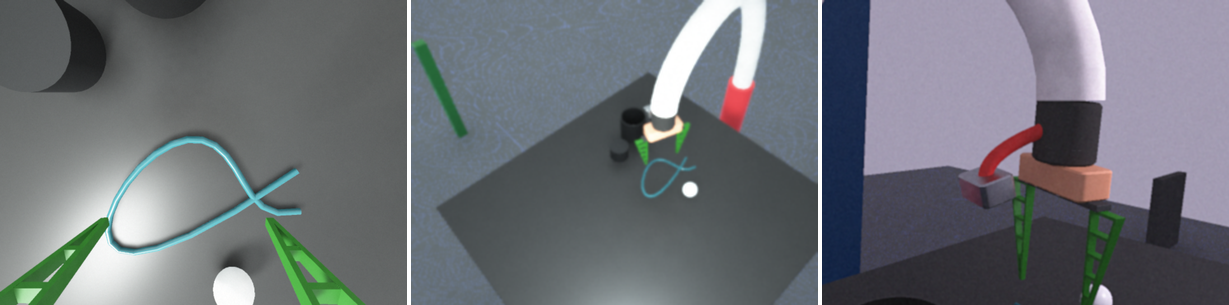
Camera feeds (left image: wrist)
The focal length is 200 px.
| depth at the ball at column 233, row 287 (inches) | 7.1 |
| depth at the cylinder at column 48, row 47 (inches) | 4.3 |
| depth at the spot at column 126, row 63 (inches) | 6.1 |
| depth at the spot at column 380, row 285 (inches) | 8.9 |
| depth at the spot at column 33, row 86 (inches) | 4.6 |
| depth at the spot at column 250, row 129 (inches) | 6.7 |
